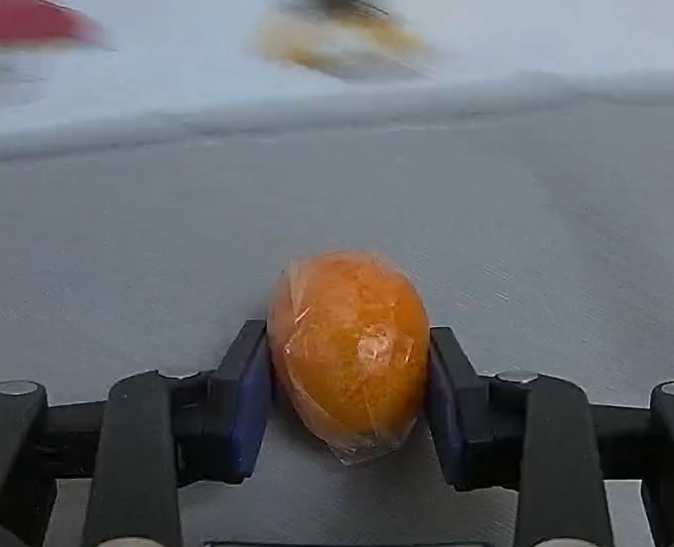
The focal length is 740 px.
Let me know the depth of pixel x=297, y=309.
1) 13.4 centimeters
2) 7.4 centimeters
1) 13.4 centimeters
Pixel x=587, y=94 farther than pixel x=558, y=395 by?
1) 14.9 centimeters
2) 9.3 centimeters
1) 14.9 centimeters
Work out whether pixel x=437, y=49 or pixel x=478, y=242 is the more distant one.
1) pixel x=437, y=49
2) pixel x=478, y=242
1) pixel x=437, y=49
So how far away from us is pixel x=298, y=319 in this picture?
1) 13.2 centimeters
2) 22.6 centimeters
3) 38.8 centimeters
1) 13.2 centimeters
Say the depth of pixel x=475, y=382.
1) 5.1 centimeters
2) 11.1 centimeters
2) 11.1 centimeters
